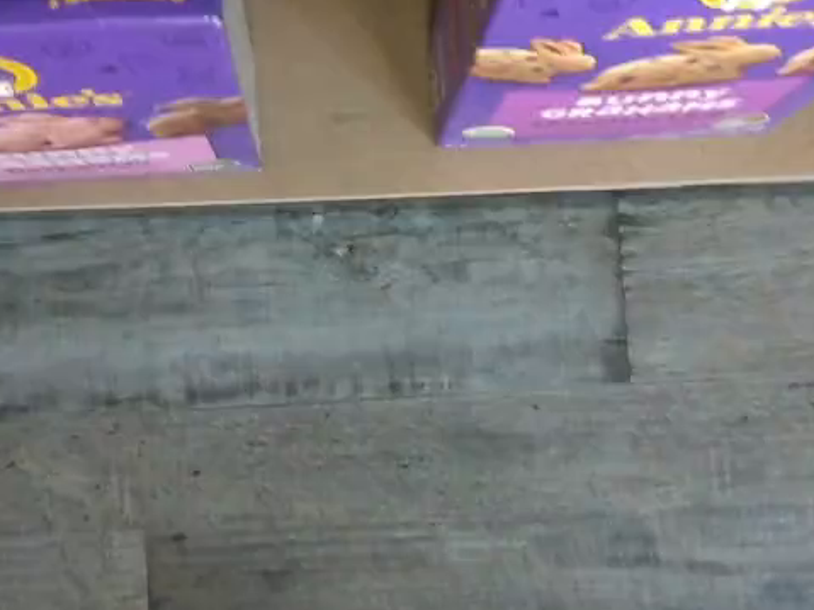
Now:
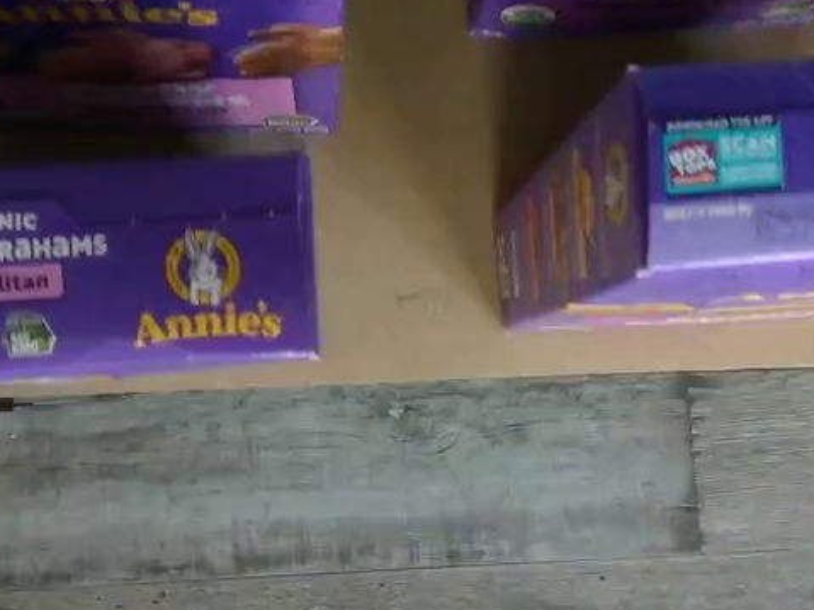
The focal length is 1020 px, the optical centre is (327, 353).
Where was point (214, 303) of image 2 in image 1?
out of view
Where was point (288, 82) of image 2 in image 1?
out of view
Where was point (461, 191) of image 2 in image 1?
[396, 14]
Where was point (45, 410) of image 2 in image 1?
[0, 249]
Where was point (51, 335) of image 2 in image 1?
out of view
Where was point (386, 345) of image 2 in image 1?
[325, 164]
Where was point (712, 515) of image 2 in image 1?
[641, 347]
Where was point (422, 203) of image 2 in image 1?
[359, 26]
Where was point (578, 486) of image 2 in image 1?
[514, 321]
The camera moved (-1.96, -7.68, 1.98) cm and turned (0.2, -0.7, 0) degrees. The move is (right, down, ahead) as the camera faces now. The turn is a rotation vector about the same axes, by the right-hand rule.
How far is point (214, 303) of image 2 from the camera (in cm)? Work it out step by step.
In image 1: out of view, so can't triangulate
Estimated depth ≈ 21.6 cm
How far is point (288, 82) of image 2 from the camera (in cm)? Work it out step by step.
In image 1: out of view, so can't triangulate
Estimated depth ≈ 34.1 cm
